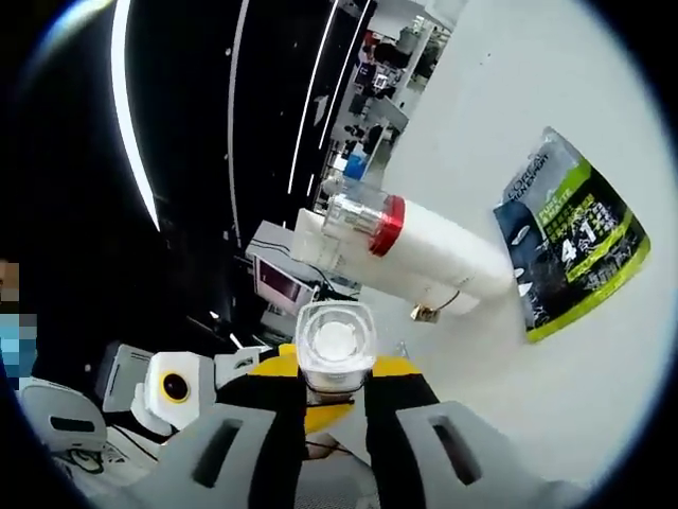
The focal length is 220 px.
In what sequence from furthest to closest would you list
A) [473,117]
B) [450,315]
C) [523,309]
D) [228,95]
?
[228,95]
[473,117]
[450,315]
[523,309]

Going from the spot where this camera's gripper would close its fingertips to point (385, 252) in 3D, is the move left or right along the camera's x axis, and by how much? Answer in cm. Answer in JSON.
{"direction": "right", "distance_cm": 2.2}

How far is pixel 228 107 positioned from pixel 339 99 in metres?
3.308

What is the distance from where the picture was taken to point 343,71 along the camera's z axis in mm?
4066

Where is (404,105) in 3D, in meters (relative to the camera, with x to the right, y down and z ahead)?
(0.656, -1.445, 1.743)

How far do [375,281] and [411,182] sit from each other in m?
0.467

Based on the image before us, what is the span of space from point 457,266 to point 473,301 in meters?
0.073

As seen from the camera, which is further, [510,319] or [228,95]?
[228,95]

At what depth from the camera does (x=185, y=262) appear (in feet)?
2.461

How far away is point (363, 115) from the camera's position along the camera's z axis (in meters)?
4.515

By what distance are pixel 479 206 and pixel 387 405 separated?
0.258m

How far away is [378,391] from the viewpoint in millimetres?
71

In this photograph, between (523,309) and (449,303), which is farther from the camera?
(449,303)

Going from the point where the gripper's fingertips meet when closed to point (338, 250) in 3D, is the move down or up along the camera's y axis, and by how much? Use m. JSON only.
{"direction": "up", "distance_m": 0.059}

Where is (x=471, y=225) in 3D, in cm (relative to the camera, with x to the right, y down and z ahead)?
(16.8, -3.7, 23.9)

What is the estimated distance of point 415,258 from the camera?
0.146 m

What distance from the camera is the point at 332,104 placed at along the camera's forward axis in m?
4.638

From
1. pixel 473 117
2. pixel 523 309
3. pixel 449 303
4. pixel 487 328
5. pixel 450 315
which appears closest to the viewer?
pixel 523 309

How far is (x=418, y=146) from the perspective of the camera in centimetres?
60.3

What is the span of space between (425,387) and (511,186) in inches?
8.62

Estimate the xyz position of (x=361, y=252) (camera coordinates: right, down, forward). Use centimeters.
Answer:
(2.0, -0.2, 17.6)

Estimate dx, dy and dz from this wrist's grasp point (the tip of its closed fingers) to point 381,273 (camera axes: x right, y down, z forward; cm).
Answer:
(2.7, -4.0, 5.5)

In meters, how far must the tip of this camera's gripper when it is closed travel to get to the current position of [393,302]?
0.298

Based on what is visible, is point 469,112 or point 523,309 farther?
point 469,112

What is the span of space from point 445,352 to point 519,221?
6.04 inches

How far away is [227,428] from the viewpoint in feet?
0.148

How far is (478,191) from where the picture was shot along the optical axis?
9.44 inches
